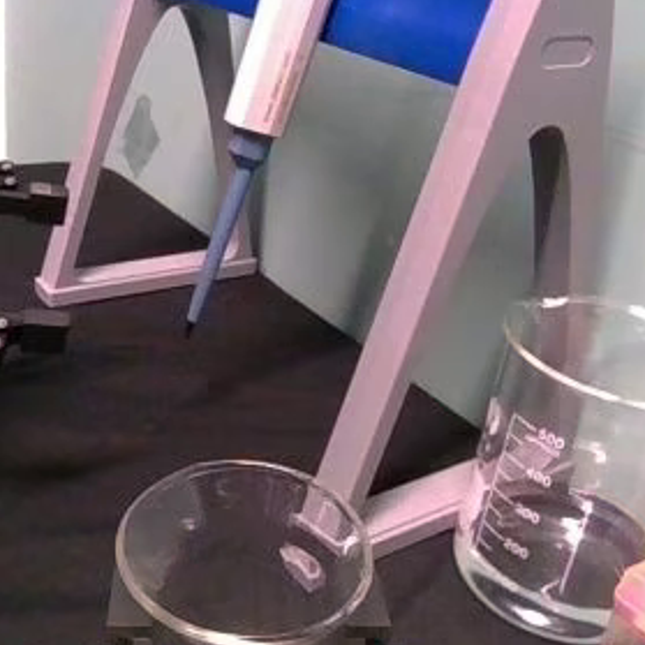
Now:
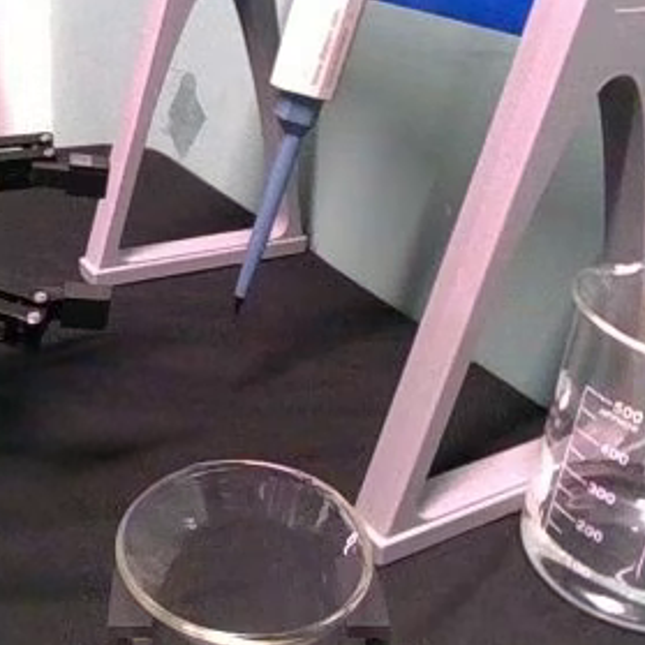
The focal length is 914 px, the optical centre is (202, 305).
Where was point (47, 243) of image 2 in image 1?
[7, 269]
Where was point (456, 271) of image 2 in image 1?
[397, 304]
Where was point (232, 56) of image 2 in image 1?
[187, 83]
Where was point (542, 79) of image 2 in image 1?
[477, 129]
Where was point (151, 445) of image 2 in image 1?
[105, 463]
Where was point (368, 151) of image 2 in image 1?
[316, 179]
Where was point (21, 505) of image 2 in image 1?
out of view
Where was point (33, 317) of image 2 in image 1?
out of view
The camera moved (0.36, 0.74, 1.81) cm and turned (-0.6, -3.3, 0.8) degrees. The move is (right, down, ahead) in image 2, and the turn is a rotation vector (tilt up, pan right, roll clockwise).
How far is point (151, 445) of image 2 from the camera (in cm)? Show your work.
Same point in image 1: (105, 463)
Lens distortion: small
Without the rotation = (105, 463) rotated by (0.6, 3.3, -0.8) degrees = (160, 453)
Disparity in x = 160 − 151 = 9 px, too small to triangulate
Depth ≈ 43.6 cm
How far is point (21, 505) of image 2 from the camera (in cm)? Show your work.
Same point in image 1: out of view, so can't triangulate
Depth ≈ 39.3 cm
